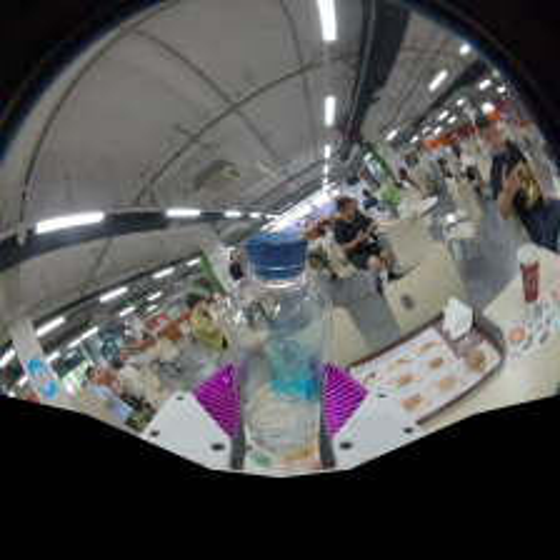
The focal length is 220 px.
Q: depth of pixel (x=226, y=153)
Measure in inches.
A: Close to 154.5 in.
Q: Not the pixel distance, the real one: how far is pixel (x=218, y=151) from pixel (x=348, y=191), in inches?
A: 182.5 in or so.
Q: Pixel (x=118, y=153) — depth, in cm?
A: About 210.4 cm from the camera.
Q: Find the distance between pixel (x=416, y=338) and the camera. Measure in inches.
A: Maybe 19.5 in.
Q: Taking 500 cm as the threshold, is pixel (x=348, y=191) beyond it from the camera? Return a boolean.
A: true
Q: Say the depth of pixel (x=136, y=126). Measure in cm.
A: It's roughly 188.6 cm from the lens.
